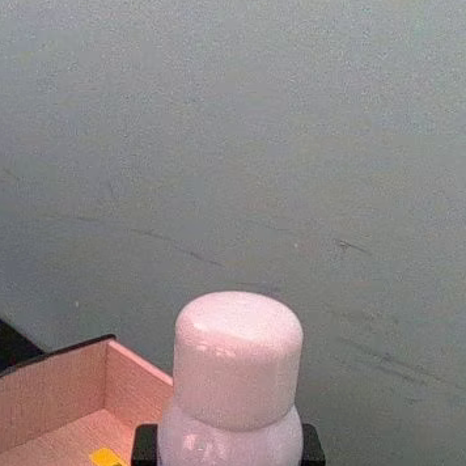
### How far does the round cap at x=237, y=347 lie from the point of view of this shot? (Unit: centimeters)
12.1 cm

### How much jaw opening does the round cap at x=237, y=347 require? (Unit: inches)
1.2 in

